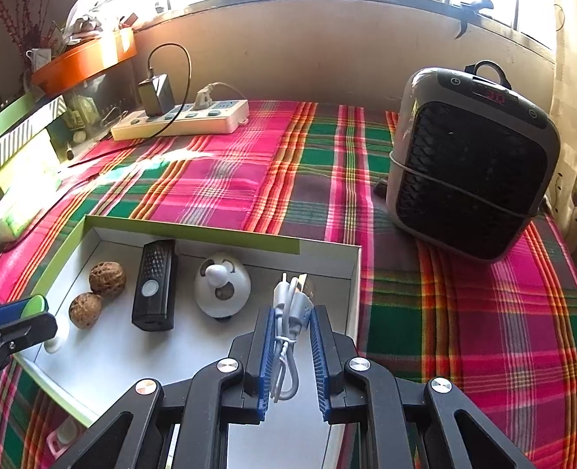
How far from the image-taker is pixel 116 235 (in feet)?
0.678

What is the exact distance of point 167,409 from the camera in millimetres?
61

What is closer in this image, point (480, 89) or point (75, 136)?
point (480, 89)

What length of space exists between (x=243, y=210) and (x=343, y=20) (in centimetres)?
39.3

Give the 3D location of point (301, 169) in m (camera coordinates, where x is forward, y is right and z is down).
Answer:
(0.276, 0.014, -0.069)

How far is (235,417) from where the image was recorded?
63 millimetres

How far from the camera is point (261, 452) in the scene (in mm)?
108

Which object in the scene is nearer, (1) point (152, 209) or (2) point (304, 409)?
(2) point (304, 409)

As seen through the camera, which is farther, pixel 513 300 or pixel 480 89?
pixel 513 300

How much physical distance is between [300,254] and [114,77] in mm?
603

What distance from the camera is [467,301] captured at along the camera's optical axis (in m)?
0.161

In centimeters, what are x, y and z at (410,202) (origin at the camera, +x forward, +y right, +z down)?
(17.9, 8.8, -2.4)

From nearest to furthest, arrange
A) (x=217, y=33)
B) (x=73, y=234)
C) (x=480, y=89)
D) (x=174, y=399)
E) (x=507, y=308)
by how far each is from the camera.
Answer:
(x=174, y=399) → (x=480, y=89) → (x=507, y=308) → (x=73, y=234) → (x=217, y=33)

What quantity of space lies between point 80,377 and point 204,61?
57.3 centimetres

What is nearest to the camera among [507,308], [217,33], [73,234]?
[507,308]

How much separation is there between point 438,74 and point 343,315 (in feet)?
0.539

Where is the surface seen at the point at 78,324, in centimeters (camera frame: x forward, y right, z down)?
(14.3, -15.4, 6.3)

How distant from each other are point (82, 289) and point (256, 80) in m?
0.473

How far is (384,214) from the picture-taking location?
22.1cm

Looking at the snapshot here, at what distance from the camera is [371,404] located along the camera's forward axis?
6.0 cm

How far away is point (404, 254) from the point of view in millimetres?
193

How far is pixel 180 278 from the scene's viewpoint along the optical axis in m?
0.187

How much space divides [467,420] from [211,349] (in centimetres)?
14.3
